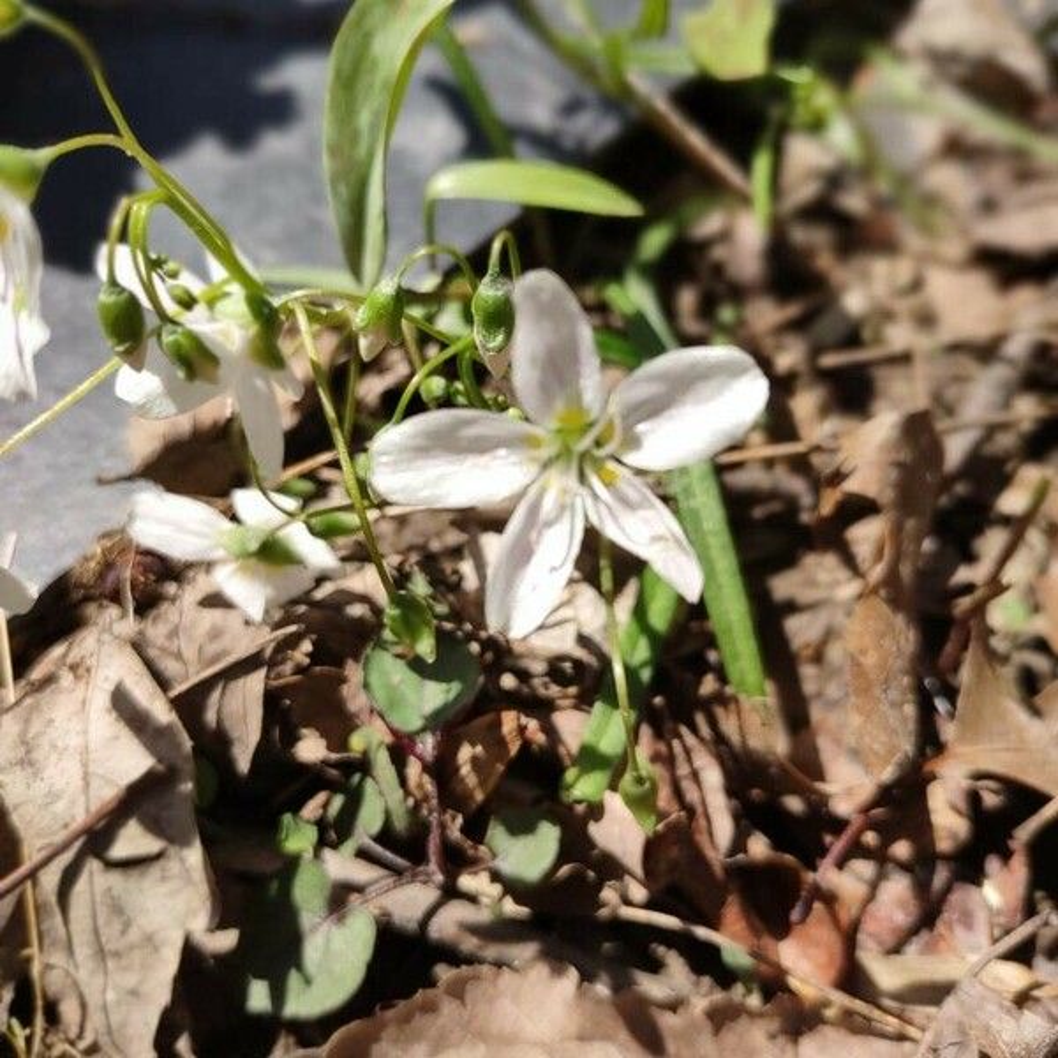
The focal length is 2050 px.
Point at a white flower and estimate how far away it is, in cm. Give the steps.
Pixel: (573, 452)
Edges: (394, 501), (760, 371)
Size in pixels = sqrt((760 - 394)^2 + (501 - 371)^2) = 388 px
True size: about 2.0 cm
Depth = focal length * true size / size in pixels = 2050 * 2.0 / 388 = 10.6 cm
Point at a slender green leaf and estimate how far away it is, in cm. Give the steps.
Pixel: (720, 575)
Edges: (692, 468), (753, 697)
Size in pixels = sqrt((753 - 692)^2 + (697 - 468)^2) = 237 px
True size: about 1.5 cm
Depth = focal length * true size / size in pixels = 2050 * 1.5 / 237 = 13.0 cm
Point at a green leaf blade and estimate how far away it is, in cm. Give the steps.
Pixel: (531, 187)
Edges: (431, 178), (640, 205)
Size in pixels = sqrt((640 - 431)^2 + (205 - 178)^2) = 211 px
True size: about 1.4 cm
Depth = focal length * true size / size in pixels = 2050 * 1.4 / 211 = 13.6 cm
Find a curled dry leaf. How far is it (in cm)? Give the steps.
Pixel: (889, 588)
Edges: (879, 782), (896, 415)
Size in pixels = sqrt((896 - 879)^2 + (782 - 415)^2) = 367 px
True size: about 2.2 cm
Depth = focal length * true size / size in pixels = 2050 * 2.2 / 367 = 12.3 cm
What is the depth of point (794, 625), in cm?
13.1
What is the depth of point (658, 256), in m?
0.150
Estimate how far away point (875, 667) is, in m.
0.122
